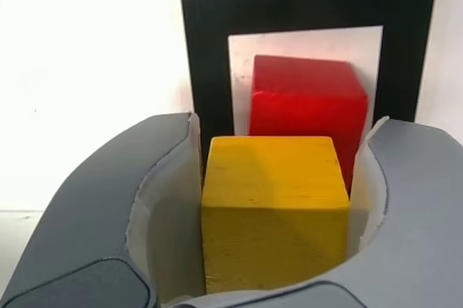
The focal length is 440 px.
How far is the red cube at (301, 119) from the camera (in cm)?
14.9
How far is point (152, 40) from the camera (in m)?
0.189
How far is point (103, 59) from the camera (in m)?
0.196
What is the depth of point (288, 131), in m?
0.158
